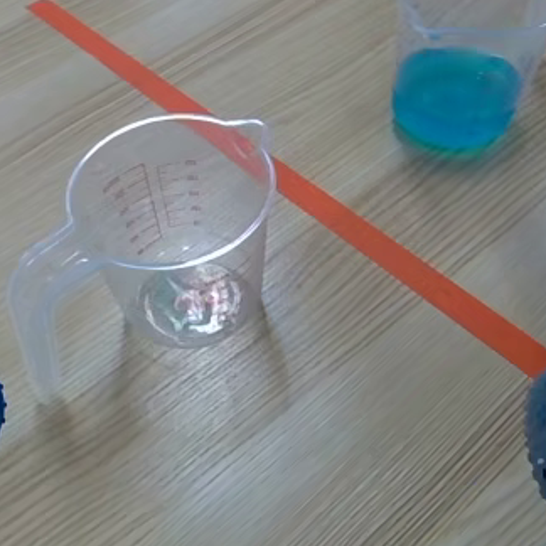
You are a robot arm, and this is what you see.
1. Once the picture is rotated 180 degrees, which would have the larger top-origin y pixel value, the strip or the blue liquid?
The blue liquid.
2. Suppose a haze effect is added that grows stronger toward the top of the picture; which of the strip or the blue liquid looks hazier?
The blue liquid.
